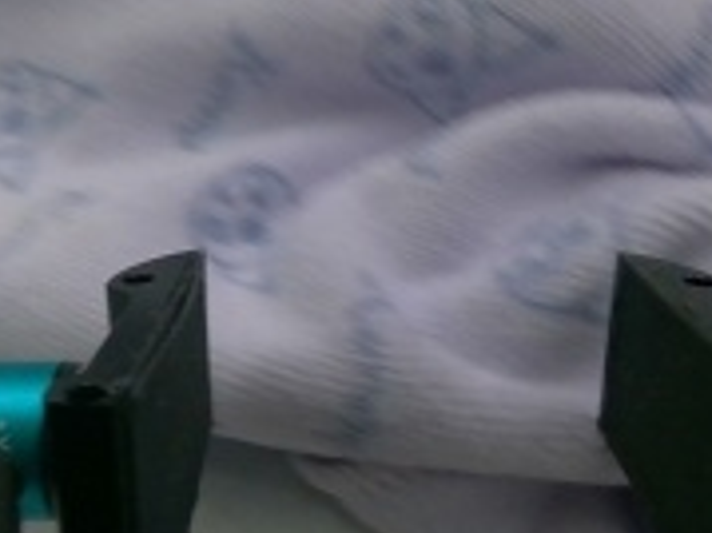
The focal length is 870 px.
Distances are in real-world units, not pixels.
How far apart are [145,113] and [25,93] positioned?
0.025 metres

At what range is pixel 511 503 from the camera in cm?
10.1

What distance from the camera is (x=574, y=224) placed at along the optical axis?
0.116 meters

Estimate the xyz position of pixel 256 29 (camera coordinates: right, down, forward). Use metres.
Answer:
(-0.017, -0.039, 0.143)

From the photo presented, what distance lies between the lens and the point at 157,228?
126mm

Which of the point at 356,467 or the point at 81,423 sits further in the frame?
the point at 356,467

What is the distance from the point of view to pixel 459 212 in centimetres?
12.0

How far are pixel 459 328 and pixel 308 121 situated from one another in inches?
2.13

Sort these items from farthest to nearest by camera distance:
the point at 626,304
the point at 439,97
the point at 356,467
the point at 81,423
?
1. the point at 439,97
2. the point at 356,467
3. the point at 626,304
4. the point at 81,423

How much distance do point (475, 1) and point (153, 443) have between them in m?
0.093

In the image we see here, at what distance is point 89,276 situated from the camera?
115 mm

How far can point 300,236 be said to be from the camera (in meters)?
0.119

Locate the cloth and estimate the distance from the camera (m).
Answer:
(439, 57), 0.138 m

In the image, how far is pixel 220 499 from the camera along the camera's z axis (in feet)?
0.428

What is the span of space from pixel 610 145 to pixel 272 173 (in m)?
0.050

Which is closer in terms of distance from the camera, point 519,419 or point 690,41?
point 519,419

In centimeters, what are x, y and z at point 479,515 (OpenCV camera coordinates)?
(1.4, 2.9, 10.2)

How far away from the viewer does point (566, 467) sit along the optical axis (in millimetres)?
97
